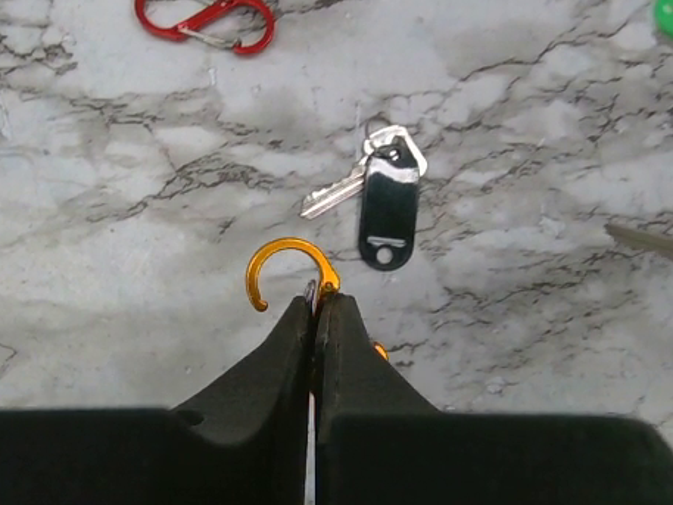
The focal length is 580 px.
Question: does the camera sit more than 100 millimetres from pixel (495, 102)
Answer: Yep

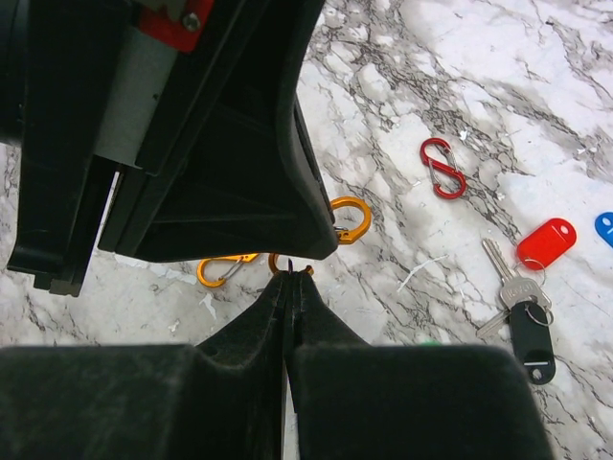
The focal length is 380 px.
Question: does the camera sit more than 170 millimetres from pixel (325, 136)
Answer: Yep

